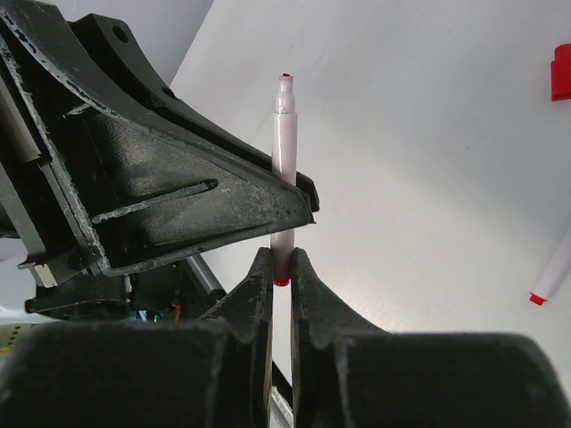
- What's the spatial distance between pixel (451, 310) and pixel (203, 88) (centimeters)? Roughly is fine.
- Approximately 40 centimeters
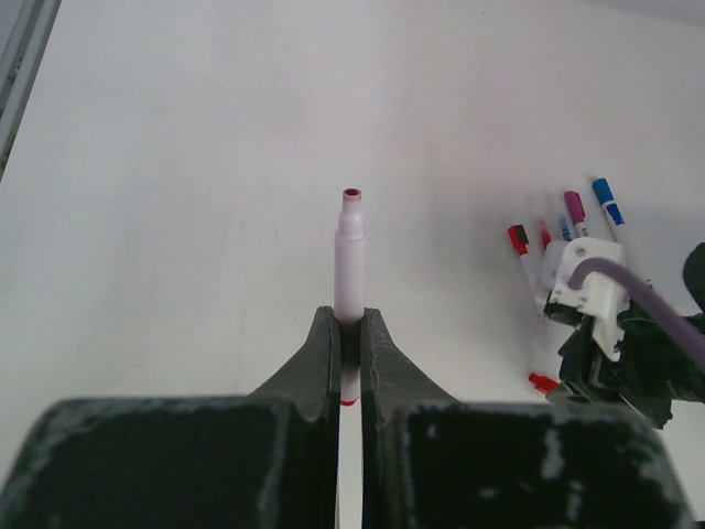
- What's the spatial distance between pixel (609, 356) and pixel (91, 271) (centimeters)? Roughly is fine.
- Approximately 41 centimeters
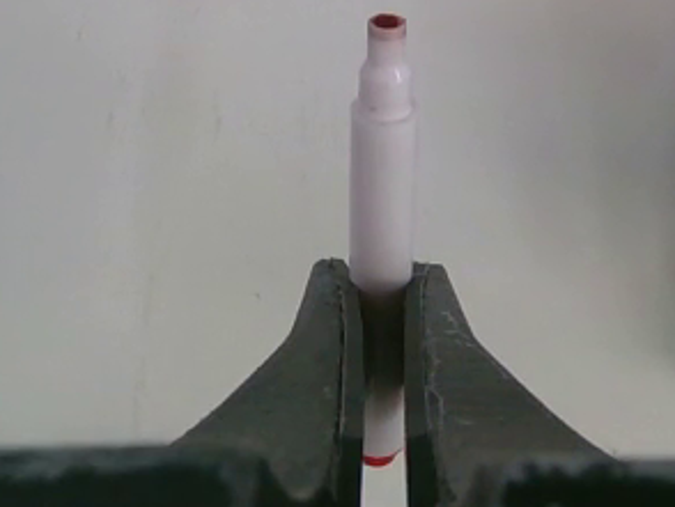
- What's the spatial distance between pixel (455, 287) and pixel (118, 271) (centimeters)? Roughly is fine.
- Approximately 15 centimeters
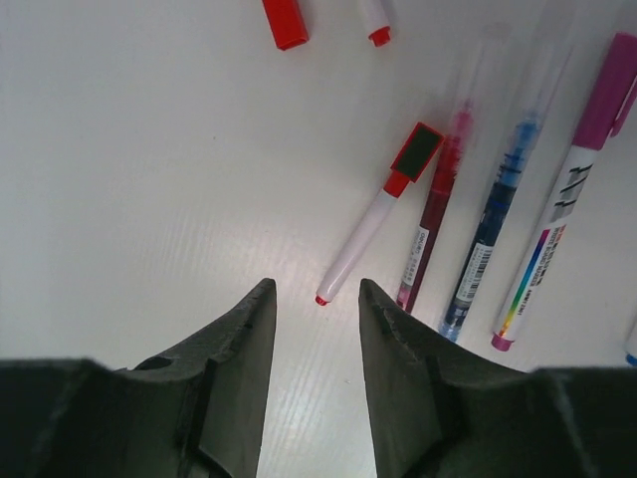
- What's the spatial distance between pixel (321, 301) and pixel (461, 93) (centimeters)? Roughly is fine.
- Approximately 12 centimeters
